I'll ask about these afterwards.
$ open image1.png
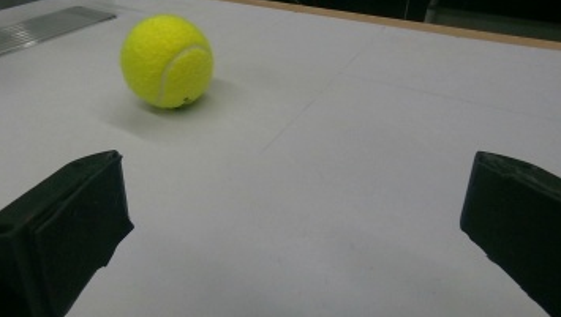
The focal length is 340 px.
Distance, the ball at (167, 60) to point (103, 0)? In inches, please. 10.6 inches
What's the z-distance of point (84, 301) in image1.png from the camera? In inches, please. 5.5 inches
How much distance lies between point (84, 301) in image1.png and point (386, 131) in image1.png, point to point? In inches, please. 7.9 inches
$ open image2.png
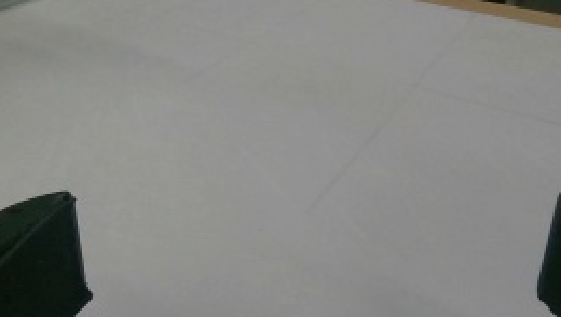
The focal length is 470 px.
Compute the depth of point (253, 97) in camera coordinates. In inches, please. 10.7 inches
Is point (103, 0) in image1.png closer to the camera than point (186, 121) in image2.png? nope
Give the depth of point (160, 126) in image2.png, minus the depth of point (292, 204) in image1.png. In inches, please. 2.4 inches
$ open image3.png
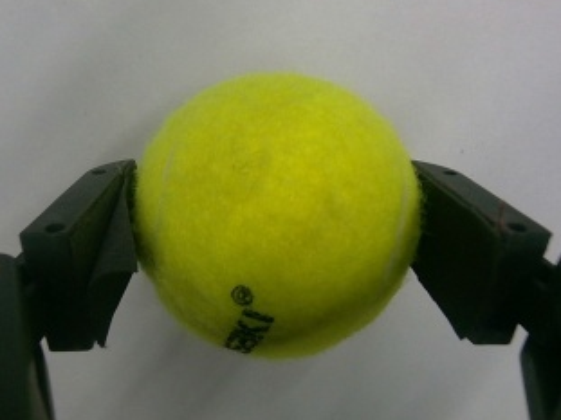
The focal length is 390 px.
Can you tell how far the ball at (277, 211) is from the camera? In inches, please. 2.4 inches
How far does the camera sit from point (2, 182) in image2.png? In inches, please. 8.1 inches
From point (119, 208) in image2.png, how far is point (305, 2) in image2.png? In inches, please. 10.5 inches
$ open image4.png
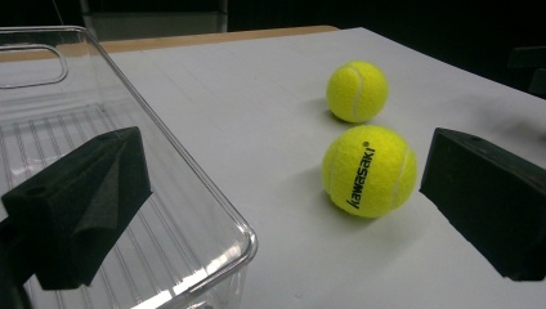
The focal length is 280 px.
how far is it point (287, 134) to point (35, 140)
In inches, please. 8.6 inches
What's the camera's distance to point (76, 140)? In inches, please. 9.3 inches
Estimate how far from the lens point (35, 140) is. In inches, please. 9.0 inches
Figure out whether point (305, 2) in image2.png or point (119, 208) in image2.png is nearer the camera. point (119, 208) in image2.png
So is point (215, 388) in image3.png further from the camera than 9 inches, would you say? nope
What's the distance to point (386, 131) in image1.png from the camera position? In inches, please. 9.5 inches
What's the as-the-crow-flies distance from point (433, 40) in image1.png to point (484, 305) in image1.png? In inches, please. 12.1 inches
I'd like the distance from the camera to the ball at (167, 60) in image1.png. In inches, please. 8.7 inches
